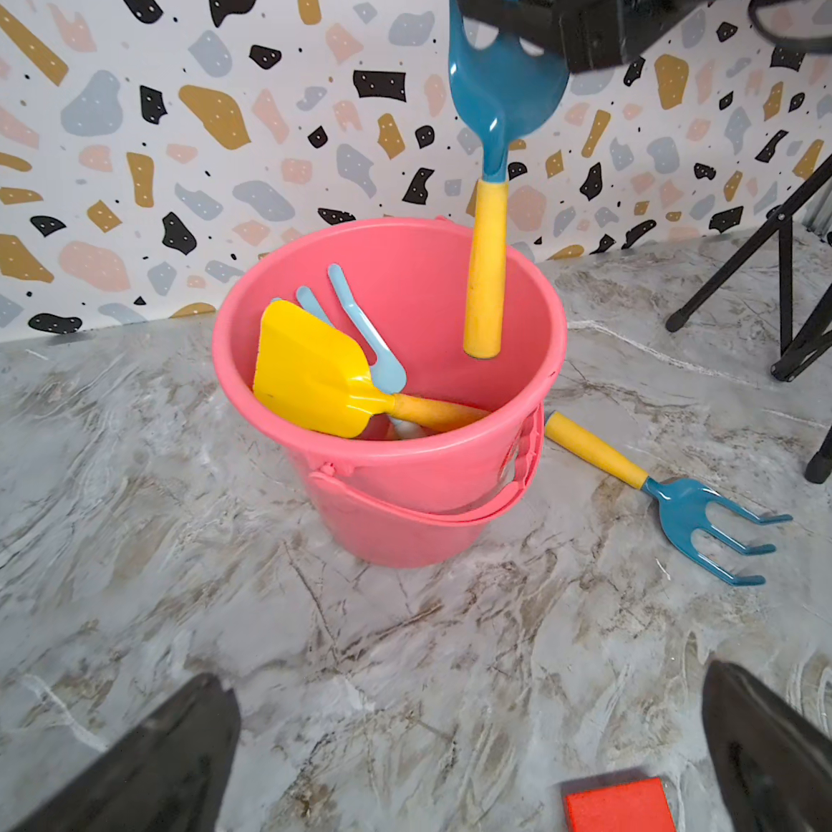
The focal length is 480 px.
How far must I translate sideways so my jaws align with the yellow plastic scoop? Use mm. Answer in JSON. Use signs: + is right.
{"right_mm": -99}
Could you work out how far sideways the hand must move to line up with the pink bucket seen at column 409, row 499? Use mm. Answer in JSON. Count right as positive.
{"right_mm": -34}
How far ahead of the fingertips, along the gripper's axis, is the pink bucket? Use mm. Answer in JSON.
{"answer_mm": 158}
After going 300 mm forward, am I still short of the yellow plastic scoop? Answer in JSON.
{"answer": false}
